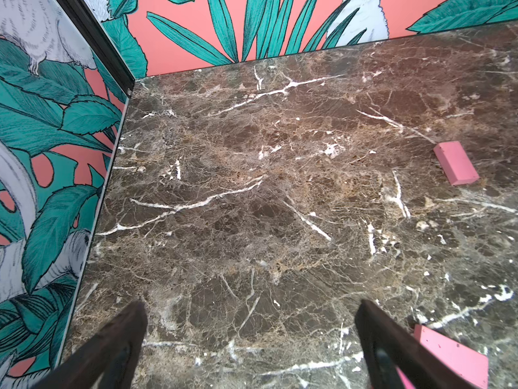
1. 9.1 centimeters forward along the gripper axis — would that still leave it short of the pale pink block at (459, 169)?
Yes.
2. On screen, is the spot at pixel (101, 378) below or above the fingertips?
In the photo, the spot at pixel (101, 378) is below the fingertips.
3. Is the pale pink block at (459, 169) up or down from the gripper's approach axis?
It's down.
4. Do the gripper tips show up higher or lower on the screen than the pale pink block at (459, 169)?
The gripper tips are lower in the photo.
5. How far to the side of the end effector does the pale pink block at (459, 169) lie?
Maybe 0.297 meters right.
